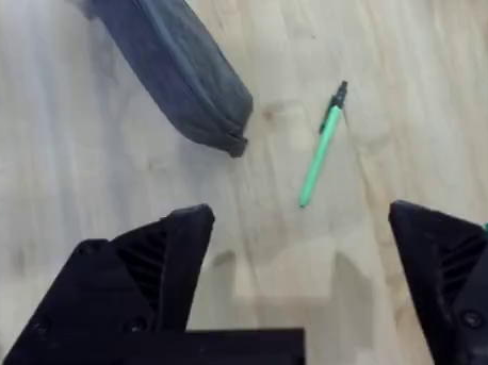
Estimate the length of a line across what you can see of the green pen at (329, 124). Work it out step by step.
Physical size ~ 14.6 cm
Endpoints: (300, 205), (345, 81)
Size in pixels = sqrt((345 - 300)**2 + (205 - 81)**2) = 132 px
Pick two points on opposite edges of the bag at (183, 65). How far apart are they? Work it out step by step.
Physical size ~ 7.9 cm
Endpoints: (148, 90), (215, 44)
Size in pixels = sqrt((215 - 148)**2 + (90 - 44)**2) = 81 px
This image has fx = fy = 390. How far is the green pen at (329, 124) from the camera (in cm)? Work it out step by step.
Distance from the camera = focal length * physical size / size in pixels = 390 * 14.6 / 132 = 43.1 cm
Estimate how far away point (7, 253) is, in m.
0.35
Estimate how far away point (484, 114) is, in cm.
45.8
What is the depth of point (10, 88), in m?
0.38
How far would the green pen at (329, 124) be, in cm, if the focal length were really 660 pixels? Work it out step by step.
Distance from the camera = focal length * physical size / size in pixels = 660 * 14.6 / 132 = 73.0 cm
